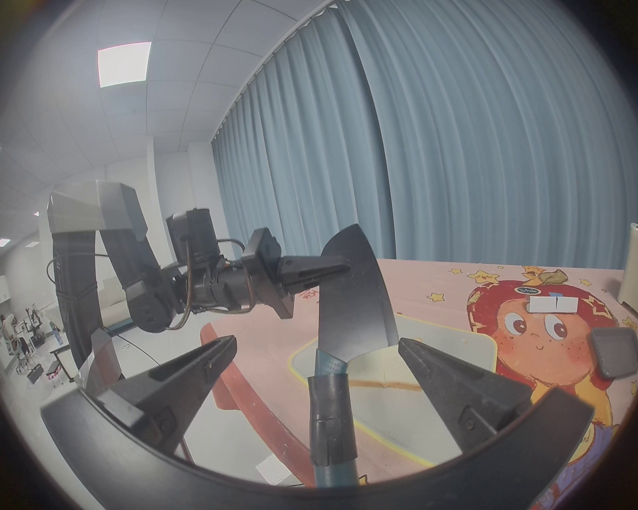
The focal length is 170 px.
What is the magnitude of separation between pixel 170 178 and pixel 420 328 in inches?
161.34

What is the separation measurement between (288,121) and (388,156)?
1087mm

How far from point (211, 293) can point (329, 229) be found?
134.4 cm

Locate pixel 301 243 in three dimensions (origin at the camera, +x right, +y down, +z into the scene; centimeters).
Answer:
(-18.2, -12.0, 178.2)

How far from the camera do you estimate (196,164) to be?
2664 millimetres

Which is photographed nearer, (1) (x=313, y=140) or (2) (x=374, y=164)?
(2) (x=374, y=164)

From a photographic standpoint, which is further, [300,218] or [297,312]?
[300,218]

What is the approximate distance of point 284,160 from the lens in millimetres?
1549

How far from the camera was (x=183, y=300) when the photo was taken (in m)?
0.179

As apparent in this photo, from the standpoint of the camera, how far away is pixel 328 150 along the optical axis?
120.1 centimetres

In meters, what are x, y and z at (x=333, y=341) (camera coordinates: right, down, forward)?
(0.011, 0.069, 0.128)

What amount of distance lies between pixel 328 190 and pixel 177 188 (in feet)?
10.348

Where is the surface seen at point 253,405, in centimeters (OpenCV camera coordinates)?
(-8.3, 19.0, 16.6)

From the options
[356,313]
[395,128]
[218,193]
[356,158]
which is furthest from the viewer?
[218,193]

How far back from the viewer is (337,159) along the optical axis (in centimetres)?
117.9

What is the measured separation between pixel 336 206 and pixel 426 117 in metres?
0.873

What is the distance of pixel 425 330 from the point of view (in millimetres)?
235

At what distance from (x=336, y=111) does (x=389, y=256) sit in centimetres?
110.6

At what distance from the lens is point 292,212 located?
5.642ft

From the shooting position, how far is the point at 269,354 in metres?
0.260

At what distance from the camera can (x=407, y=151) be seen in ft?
2.803

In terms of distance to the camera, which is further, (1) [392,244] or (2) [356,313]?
(1) [392,244]

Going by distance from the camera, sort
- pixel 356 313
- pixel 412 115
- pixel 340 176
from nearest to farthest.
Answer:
pixel 356 313
pixel 412 115
pixel 340 176
